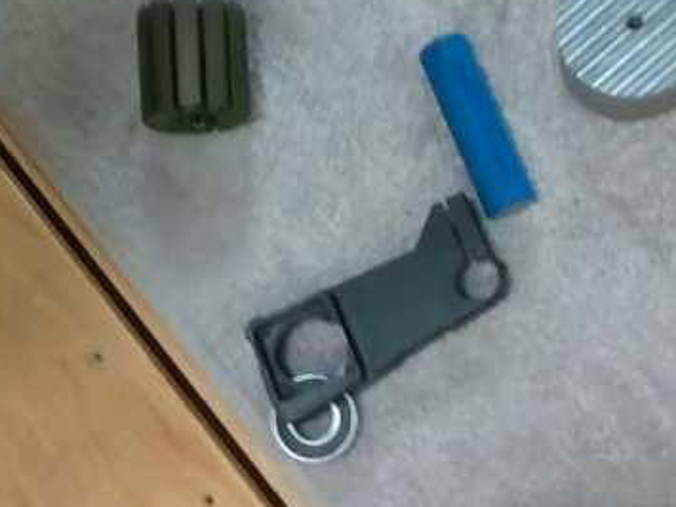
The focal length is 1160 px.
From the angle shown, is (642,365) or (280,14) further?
(280,14)

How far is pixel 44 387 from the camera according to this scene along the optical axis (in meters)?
0.443

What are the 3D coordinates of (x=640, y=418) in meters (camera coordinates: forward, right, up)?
(0.391, 0.100, -0.055)

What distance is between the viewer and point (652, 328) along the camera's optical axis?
395mm

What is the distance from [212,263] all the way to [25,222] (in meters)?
0.081

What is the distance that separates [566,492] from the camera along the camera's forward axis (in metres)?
0.393

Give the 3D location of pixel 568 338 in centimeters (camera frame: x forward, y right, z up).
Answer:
(40.0, 7.8, -2.9)

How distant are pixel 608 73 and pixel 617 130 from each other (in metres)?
0.030

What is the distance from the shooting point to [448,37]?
0.411 meters

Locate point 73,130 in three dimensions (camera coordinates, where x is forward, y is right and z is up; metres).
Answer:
(0.455, -0.105, 0.049)

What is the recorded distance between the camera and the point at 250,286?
429 millimetres

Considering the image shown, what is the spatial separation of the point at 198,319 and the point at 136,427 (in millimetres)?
47

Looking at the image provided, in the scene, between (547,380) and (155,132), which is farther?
(155,132)

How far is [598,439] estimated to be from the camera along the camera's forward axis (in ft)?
1.291

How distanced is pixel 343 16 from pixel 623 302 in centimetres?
14.5

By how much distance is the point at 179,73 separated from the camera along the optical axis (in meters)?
0.407

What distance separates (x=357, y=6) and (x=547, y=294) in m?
0.128

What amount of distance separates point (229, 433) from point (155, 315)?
2.11 inches

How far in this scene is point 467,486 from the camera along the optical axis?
1.315 feet

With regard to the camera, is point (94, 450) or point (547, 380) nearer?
point (547, 380)

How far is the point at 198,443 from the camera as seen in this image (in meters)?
0.425
